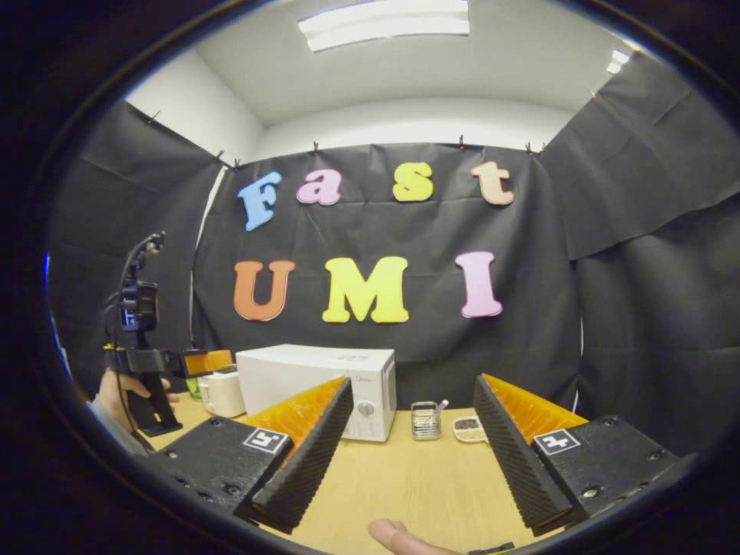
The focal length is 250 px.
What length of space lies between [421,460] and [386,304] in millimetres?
704

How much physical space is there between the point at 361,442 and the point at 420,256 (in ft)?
2.753

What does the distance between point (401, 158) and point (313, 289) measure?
2.876 ft

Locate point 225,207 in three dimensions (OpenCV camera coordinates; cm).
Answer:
(-86.2, -45.7, 121.1)

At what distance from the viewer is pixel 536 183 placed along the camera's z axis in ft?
3.232

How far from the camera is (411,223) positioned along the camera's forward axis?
107.8 centimetres

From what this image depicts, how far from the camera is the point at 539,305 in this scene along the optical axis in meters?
0.866

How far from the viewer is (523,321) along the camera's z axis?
34.55 inches

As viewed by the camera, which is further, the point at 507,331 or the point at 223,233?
the point at 223,233

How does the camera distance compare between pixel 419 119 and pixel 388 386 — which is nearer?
pixel 388 386

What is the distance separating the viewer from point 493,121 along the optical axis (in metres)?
1.424

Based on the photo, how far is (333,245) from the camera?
3.612 ft

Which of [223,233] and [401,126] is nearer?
[223,233]

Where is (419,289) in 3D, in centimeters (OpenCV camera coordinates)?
(20.8, 5.7, 101.2)

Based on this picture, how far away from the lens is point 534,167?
1002mm

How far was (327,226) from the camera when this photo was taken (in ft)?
3.681

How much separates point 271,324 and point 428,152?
4.124 feet

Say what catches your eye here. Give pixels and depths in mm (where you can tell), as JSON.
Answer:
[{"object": "glass jar", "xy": [422, 420]}, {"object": "small divided dish", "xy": [471, 429], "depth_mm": 509}, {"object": "microwave oven", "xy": [313, 381]}]
